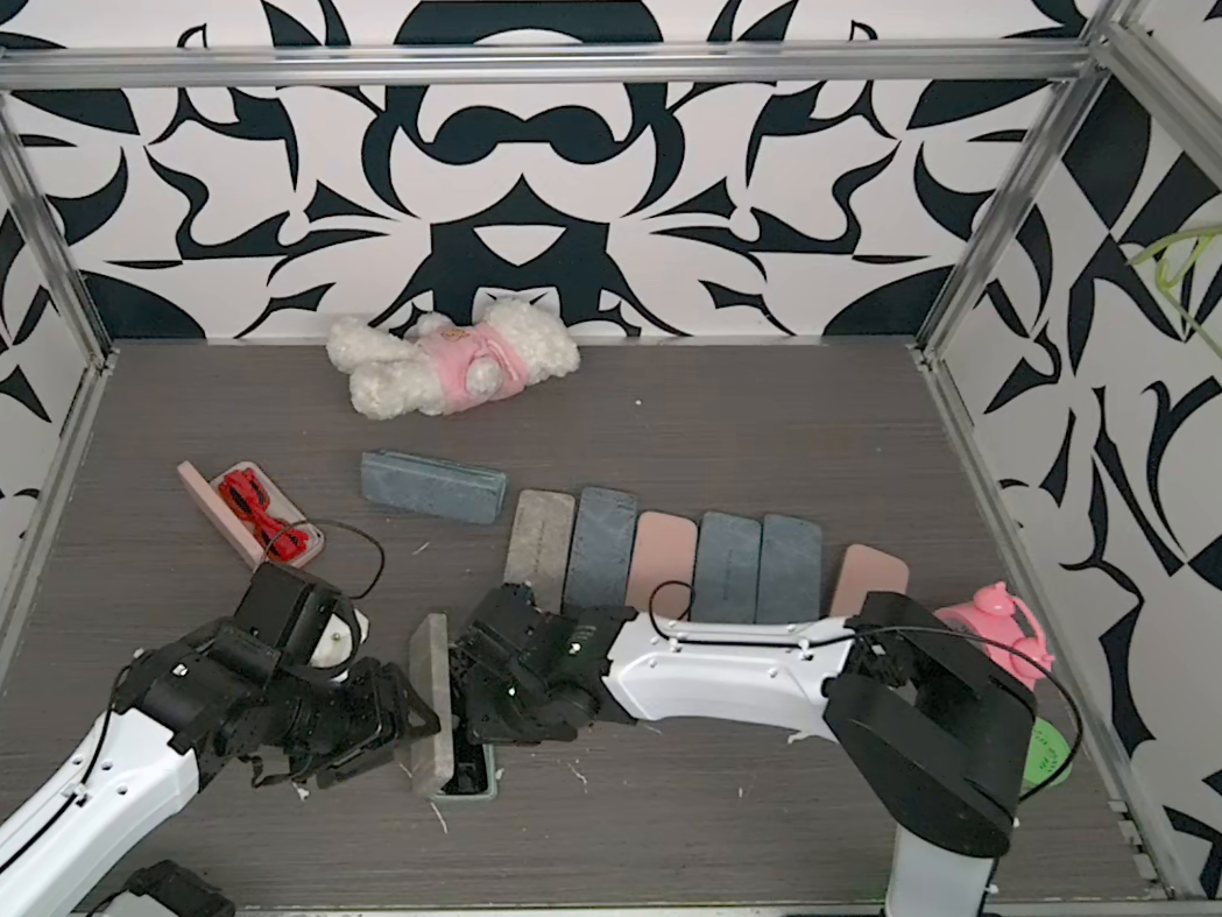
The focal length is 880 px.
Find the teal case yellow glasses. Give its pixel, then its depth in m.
(542, 534), 0.995 m
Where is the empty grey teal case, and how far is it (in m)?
(417, 484), 0.999 m
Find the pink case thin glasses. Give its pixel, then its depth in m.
(664, 542), 0.994 m
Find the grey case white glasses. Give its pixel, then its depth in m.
(605, 516), 1.012 m
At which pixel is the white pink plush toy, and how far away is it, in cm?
(429, 371), 107.1 cm
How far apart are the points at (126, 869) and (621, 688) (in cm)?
33.0
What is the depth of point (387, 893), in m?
0.800
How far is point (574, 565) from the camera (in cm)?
97.1
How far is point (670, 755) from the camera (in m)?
0.871
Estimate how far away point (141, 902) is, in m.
0.641
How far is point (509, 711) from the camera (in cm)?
77.1
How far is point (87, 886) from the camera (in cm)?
47.7
